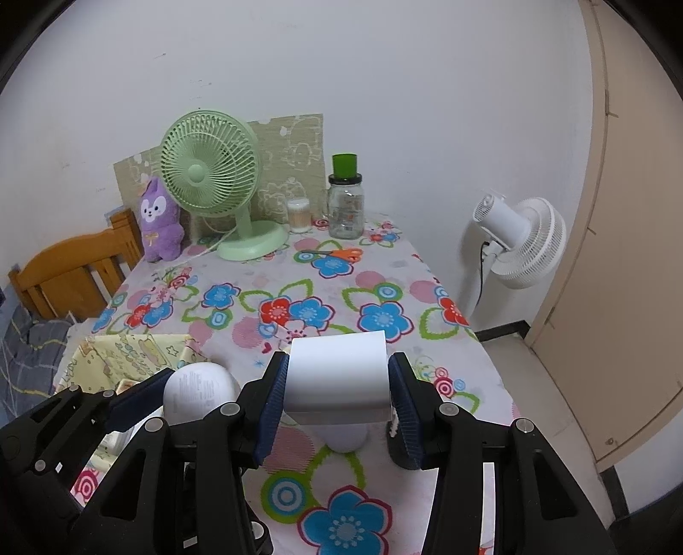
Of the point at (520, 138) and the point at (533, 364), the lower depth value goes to the point at (520, 138).
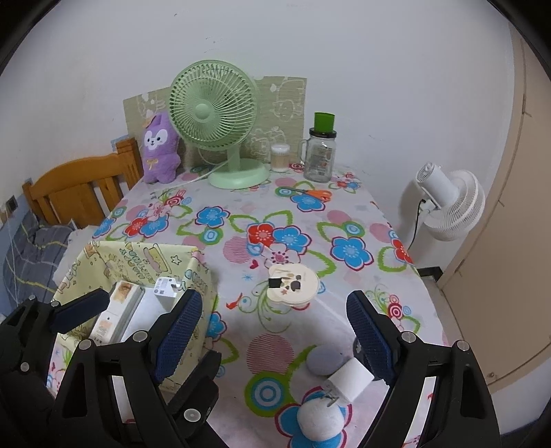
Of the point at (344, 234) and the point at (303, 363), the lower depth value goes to the point at (303, 363).
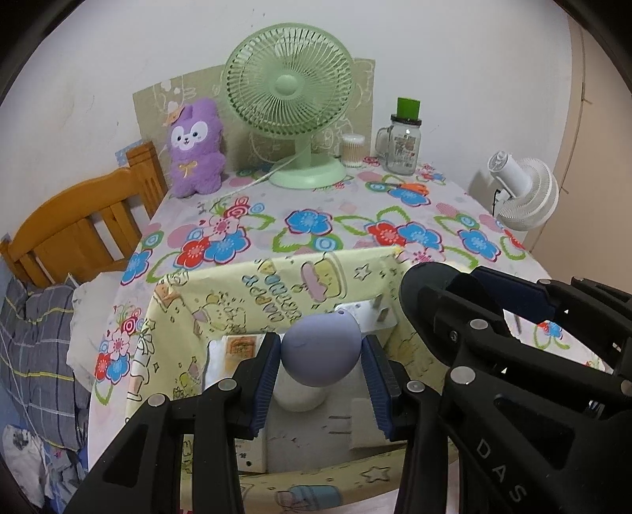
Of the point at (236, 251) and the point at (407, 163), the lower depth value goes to the point at (236, 251).
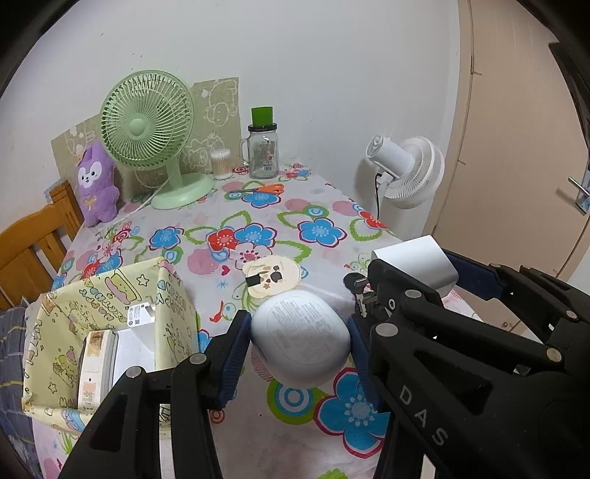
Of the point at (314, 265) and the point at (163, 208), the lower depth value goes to the point at (314, 265).
